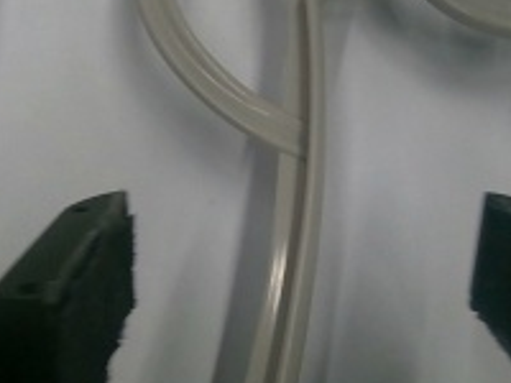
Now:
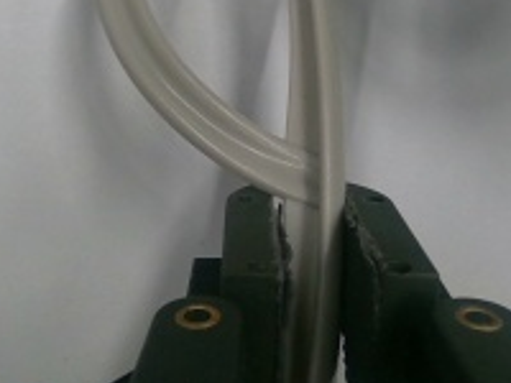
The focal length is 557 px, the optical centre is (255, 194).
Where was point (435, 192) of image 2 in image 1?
[426, 171]
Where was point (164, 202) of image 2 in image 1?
[184, 170]
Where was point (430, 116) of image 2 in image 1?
[424, 106]
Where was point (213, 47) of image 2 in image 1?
[232, 43]
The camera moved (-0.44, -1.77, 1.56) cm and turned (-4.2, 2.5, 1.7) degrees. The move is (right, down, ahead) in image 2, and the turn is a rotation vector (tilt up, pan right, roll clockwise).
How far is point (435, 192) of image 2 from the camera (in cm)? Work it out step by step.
Match in image 1: (426, 171)
Lens distortion: small
Corrected for the turn = (426, 171) rotated by (4.2, -2.5, -1.7) degrees = (399, 126)
Shift in y = 126 - 192 = -66 px
Pixels from centre = 126 - 194 = -68 px
Depth = (focal length * move down - pixels from centre * move ahead) / shift = (557 * (-1.77) - (-68) * 1.56) / (-66) = (-985.89 - (-106.08)) / (-66) = -879.81 / (-66) = 13.3 cm
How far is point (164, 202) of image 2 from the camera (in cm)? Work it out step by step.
Match in image 1: (184, 170)
Lens distortion: small
Corrected for the turn = (184, 170) rotated by (4.2, -2.5, -1.7) degrees = (157, 131)
Shift in y = 131 - 202 = -71 px
Pixels from centre = 131 - 194 = -63 px
Depth = (focal length * move down - pixels from centre * move ahead) / shift = (557 * (-1.77) - (-63) * 1.56) / (-71) = (-985.89 - (-98.28)) / (-71) = -887.61 / (-71) = 12.5 cm
